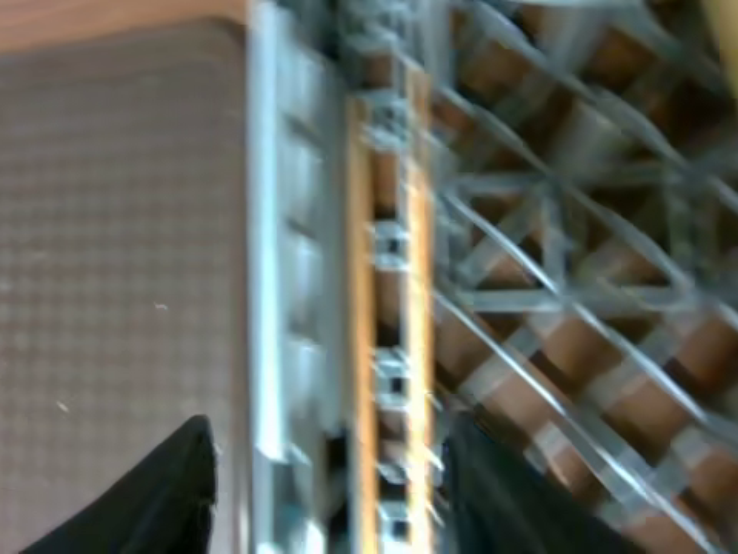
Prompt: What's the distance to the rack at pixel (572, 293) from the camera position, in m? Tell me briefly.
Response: The range from the camera to the rack at pixel (572, 293) is 0.230 metres.

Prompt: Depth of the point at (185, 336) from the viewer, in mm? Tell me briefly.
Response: In this image, the depth of the point at (185, 336) is roughly 278 millimetres.

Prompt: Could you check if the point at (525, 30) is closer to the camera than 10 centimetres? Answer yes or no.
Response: No

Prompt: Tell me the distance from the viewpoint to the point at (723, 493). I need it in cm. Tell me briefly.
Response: Along the camera's viewing axis, the point at (723, 493) is 22.1 centimetres out.

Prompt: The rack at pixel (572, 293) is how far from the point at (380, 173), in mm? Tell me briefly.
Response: As the crow flies, the point at (380, 173) to the rack at pixel (572, 293) is 106 millimetres.

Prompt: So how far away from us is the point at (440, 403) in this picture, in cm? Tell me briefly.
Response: The camera sees the point at (440, 403) at a depth of 24.0 centimetres.

